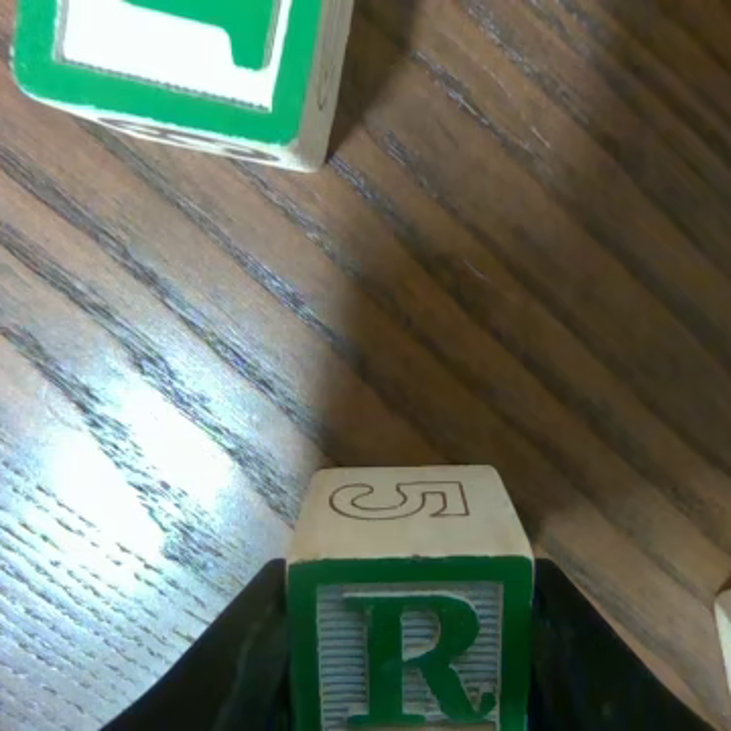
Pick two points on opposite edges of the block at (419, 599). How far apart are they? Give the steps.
True size ≈ 2.9 cm
Edges: (287, 599), (530, 599)
Size in pixels = 530 - 287 = 243 px
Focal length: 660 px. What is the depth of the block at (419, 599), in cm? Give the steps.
Depth = focal length · true size / size in pixels = 660 · 2.9 / 243 = 7.9 cm
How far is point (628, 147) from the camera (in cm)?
9.8
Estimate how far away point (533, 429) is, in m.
0.107
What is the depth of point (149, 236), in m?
0.100
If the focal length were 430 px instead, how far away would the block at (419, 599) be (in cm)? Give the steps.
Depth = focal length · true size / size in pixels = 430 · 2.9 / 243 = 5.1 cm
